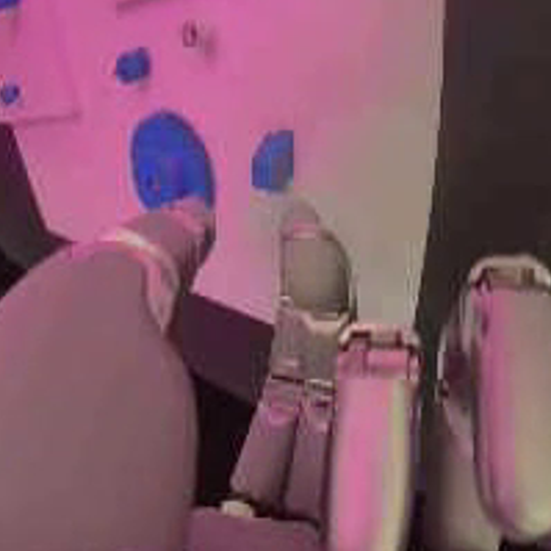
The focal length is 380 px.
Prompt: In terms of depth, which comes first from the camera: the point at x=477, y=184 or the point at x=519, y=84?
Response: the point at x=519, y=84

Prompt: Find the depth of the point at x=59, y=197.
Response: about 30.4 cm

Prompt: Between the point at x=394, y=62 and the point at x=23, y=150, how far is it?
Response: about 33.5 cm

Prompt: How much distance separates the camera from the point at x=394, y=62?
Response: about 12.8 cm

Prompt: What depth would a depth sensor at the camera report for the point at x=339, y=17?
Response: about 13.0 cm

